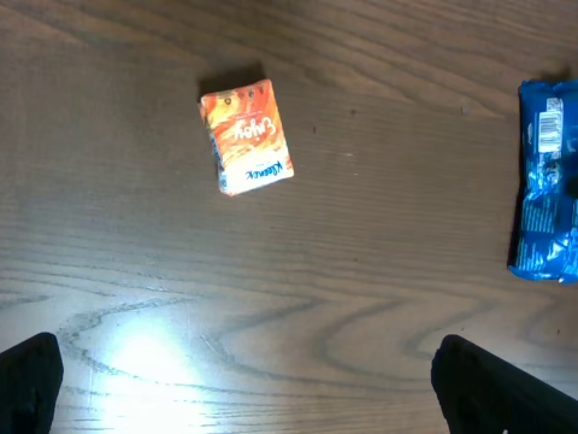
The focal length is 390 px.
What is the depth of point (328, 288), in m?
0.343
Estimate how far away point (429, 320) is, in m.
0.374
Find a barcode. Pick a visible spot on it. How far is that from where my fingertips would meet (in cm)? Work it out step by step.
Where the fingertips would meet: pixel (241, 356), depth ≈ 9.5 cm
Barcode: pixel (550, 118), depth ≈ 35.3 cm
Ahead = object depth - fingertip depth = 35.3 - 9.5 = 25.8 cm
Right of the fingertips ≈ 28.0 cm
Down from the fingertips ≈ -12.4 cm
Distance = √(ahead² + right² + down²) = √(25.8² + 28.0² + (-12.4)²) = 40.0 cm
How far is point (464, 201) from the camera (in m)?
0.369
